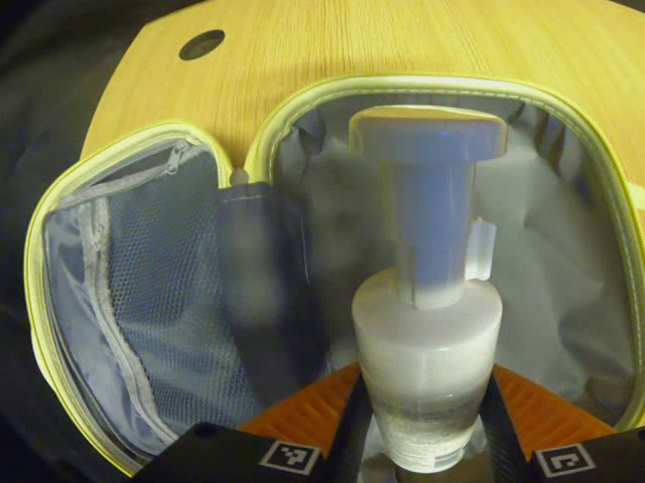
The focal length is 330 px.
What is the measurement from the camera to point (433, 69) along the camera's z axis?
0.253m

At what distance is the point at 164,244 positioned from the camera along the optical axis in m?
0.199

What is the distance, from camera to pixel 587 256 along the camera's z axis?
16.3 cm

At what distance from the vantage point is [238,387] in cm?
17.0

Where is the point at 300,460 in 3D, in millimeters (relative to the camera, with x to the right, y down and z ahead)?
(-12, 66, 69)

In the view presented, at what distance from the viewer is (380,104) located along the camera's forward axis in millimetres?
196

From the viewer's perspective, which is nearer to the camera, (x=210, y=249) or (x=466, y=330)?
(x=466, y=330)

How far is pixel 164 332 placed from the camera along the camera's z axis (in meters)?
0.189

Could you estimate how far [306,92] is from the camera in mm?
184

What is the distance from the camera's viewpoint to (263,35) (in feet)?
0.948

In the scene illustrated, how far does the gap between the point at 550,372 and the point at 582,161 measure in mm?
175

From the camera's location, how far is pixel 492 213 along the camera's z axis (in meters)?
0.204

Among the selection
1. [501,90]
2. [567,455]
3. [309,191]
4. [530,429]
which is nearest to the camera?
[567,455]

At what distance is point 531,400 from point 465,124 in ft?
0.364

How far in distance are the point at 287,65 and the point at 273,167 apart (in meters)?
0.167

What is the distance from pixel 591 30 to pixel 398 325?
50.5cm

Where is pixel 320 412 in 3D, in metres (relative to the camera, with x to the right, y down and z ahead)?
(-0.005, 0.069, 0.103)

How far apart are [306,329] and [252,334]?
1.46 inches

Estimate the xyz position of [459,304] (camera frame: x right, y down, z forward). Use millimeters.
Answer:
(40, 22, 88)

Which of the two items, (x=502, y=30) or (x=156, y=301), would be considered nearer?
(x=156, y=301)

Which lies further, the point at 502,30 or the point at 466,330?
the point at 502,30

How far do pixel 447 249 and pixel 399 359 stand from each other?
0.041 m

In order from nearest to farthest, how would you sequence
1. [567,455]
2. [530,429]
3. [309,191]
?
[567,455], [530,429], [309,191]
